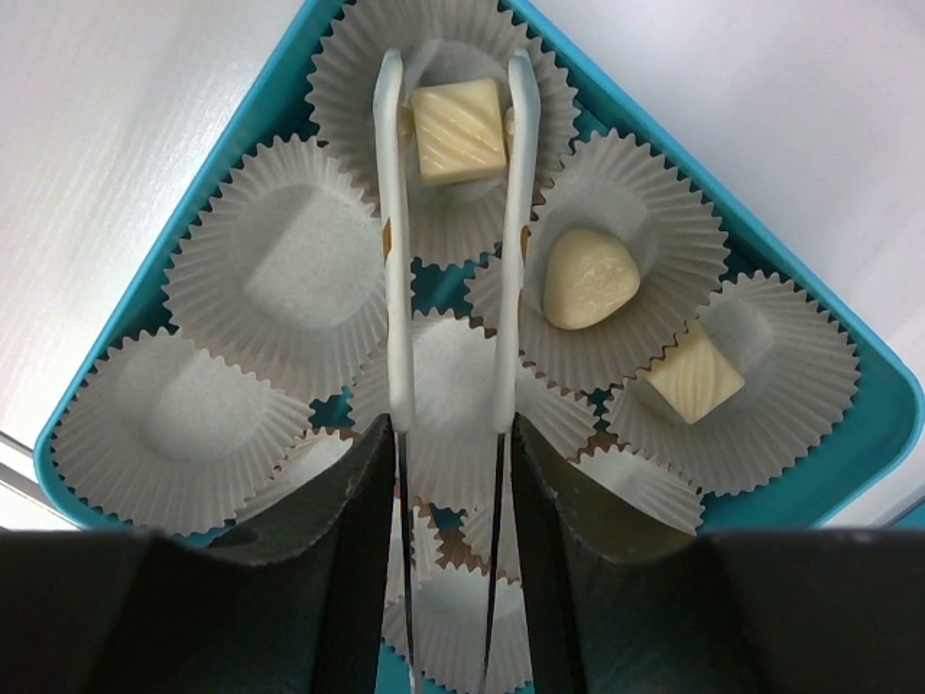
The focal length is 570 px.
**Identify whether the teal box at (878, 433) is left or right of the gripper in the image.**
Right.

